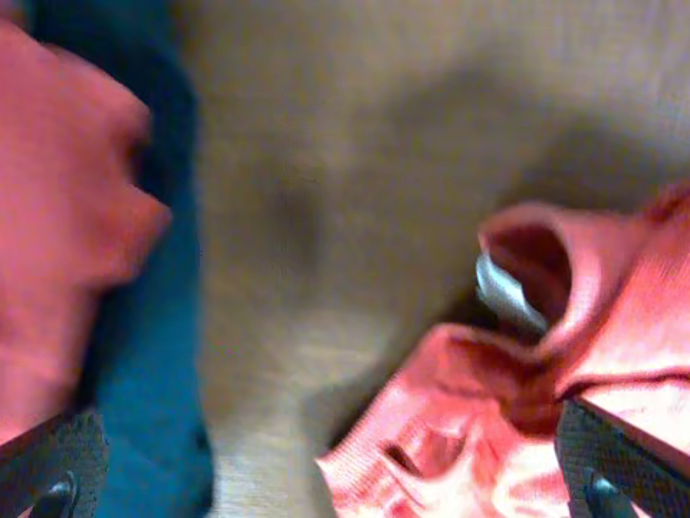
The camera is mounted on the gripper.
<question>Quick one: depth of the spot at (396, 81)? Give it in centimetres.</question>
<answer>15 centimetres.</answer>
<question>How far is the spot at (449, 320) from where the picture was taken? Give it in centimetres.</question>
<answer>17 centimetres.</answer>
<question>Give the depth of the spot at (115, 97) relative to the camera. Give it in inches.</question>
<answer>4 inches.</answer>
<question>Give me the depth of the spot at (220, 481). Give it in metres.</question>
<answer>0.18 metres.</answer>
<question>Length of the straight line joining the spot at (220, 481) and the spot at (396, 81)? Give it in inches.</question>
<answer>6 inches.</answer>
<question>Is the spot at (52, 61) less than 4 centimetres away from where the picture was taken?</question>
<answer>No.</answer>
